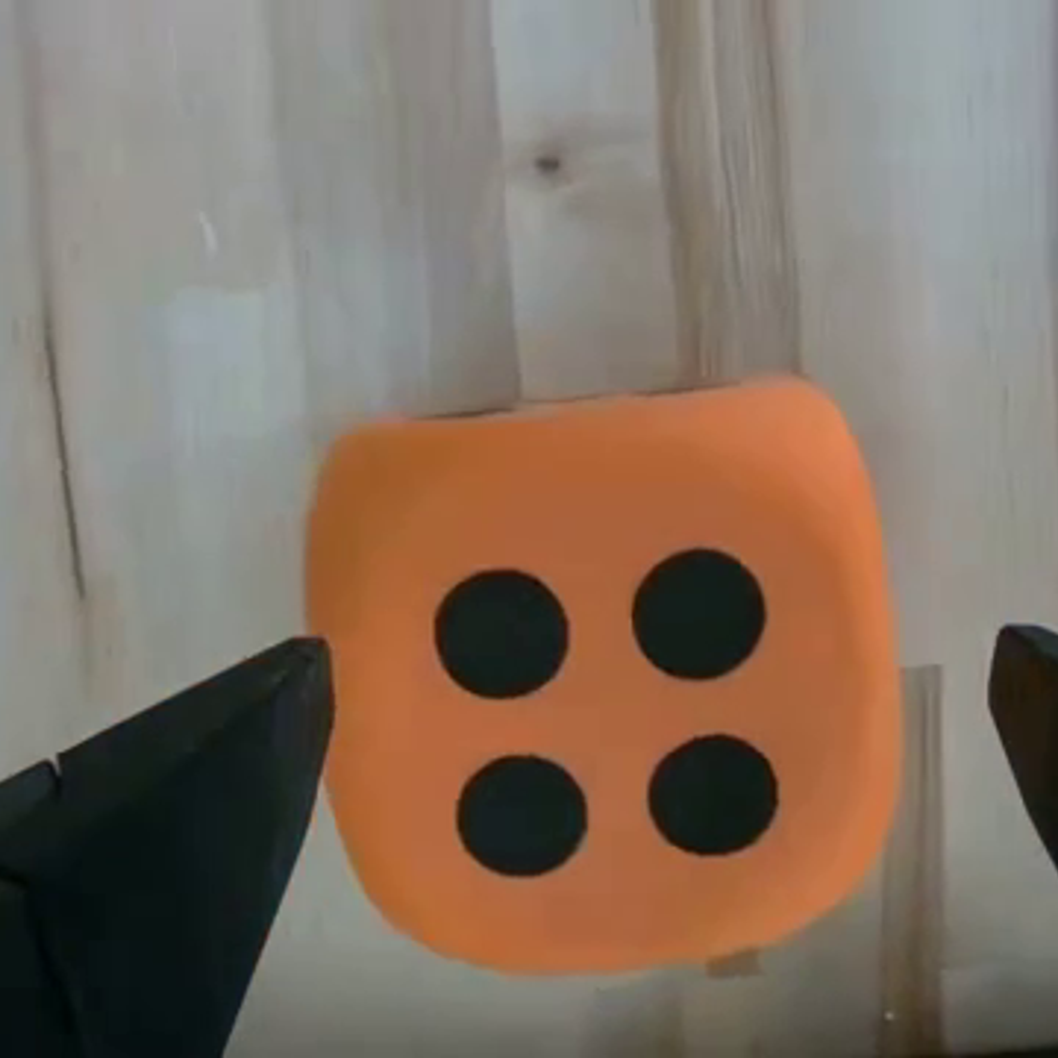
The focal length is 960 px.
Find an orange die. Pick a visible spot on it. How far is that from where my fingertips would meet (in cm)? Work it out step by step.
Where the fingertips would meet: pixel (687, 686), depth ≈ 10.9 cm
Orange die: pixel (595, 568), depth ≈ 12.1 cm
Ahead = object depth - fingertip depth = 12.1 - 10.9 = 1.2 cm
Right of the fingertips ≈ -1.0 cm
Down from the fingertips ≈ -1.3 cm
Total distance = √(ahead² + right² + down²) = √(1.2² + (-1.0)² + (-1.3)²) = 2.0 cm
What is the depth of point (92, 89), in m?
0.186
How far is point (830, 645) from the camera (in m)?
0.124
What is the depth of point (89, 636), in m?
0.201
